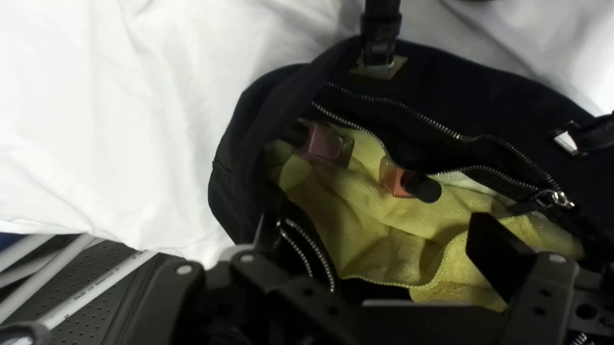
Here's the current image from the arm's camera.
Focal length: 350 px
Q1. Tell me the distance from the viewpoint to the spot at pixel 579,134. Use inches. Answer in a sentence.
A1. The camera sees the spot at pixel 579,134 at a depth of 8.1 in.

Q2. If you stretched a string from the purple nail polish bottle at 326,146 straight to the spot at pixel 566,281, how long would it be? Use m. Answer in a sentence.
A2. The 3D distance between the purple nail polish bottle at 326,146 and the spot at pixel 566,281 comes to 0.193 m.

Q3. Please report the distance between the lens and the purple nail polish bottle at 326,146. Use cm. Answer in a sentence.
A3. The purple nail polish bottle at 326,146 appears at a camera distance of 27.6 cm.

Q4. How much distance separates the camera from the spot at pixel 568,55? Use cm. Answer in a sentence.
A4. From where the picture was taken, the spot at pixel 568,55 is about 27.4 cm away.

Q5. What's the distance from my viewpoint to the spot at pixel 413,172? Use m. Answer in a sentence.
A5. The camera is separated from the spot at pixel 413,172 by 0.267 m.

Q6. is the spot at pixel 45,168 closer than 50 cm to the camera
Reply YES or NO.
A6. YES

